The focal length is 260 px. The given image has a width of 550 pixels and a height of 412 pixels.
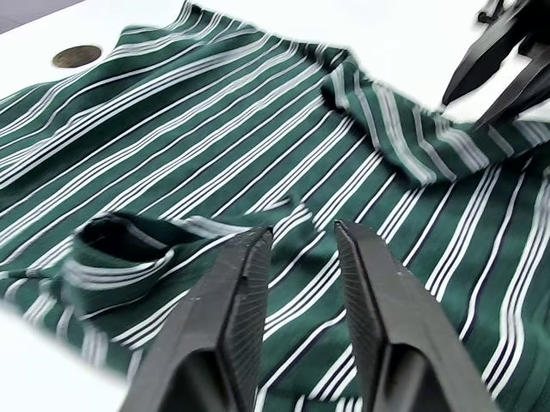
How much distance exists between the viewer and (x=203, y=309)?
0.192 feet

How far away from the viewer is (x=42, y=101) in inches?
9.43

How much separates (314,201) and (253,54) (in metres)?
0.23

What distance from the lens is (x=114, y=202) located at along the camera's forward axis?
19.8 cm

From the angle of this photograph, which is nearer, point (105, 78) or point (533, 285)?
point (533, 285)

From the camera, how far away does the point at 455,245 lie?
180 mm

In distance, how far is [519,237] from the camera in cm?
17.9

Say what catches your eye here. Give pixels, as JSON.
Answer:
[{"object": "little", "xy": [112, 237]}]

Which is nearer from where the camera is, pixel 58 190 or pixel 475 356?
pixel 475 356

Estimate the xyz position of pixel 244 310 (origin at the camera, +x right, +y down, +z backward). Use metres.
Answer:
(-0.009, 0.022, -0.062)

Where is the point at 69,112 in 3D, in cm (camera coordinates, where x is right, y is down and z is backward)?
(-19.3, -9.7, -23.4)

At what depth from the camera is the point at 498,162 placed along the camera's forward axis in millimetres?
206

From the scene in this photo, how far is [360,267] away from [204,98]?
0.27 m

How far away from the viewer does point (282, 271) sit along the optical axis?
0.17 m

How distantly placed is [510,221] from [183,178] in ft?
0.81

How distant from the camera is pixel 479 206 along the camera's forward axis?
0.20 metres

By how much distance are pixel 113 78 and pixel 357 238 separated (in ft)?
0.97
